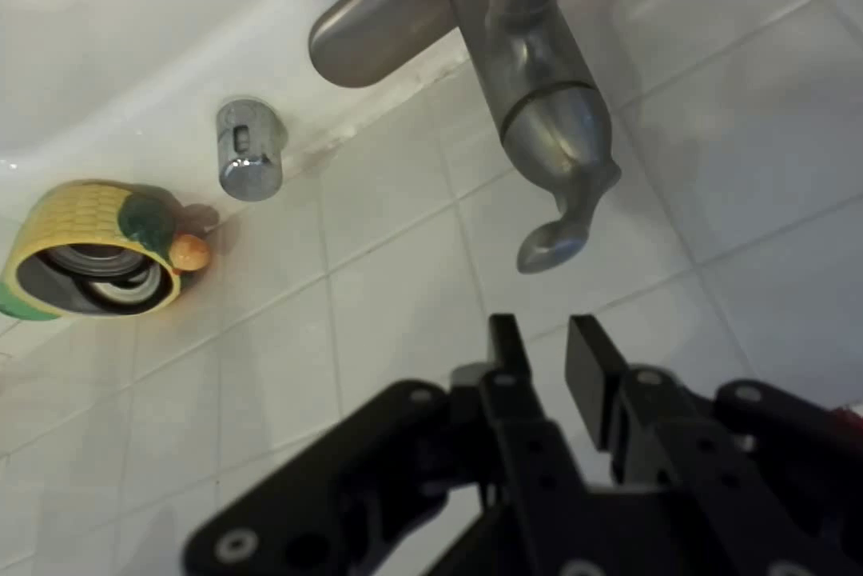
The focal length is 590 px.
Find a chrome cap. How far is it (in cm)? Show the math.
Location: (250, 152)
Endpoints: (250, 97), (254, 201)
Size in the image = √((254 − 250)² + (201 − 97)²) = 104 px
Real size ≈ 7.7 cm
Distance = focal length × real size ÷ size in the image = 590 × 7.7 ÷ 104 = 43.7 cm
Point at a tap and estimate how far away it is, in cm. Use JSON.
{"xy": [531, 87], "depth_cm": 26.8}
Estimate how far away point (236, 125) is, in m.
0.41
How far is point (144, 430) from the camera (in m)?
0.48
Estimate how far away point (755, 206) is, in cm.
27.9
